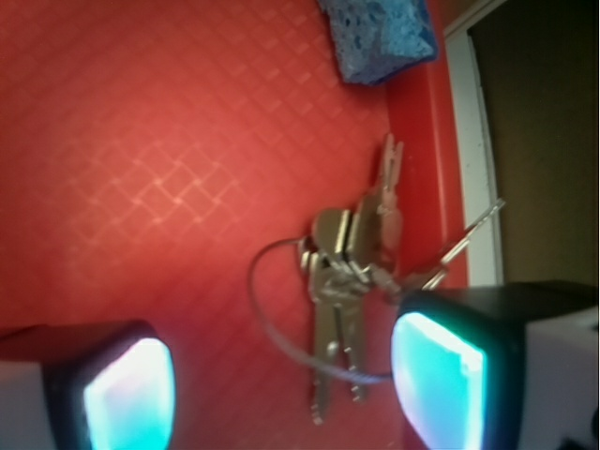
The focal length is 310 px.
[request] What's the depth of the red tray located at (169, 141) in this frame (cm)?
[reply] About 9.6 centimetres from the camera.
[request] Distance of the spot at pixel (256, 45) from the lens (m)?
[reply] Roughly 0.107 metres from the viewpoint.
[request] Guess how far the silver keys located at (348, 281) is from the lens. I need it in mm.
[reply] It's 106 millimetres away.
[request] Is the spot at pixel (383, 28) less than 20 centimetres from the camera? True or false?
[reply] True.
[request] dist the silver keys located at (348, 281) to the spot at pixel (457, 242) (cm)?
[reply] Approximately 4.0 centimetres.
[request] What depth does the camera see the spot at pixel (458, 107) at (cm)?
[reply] Approximately 14.0 centimetres.
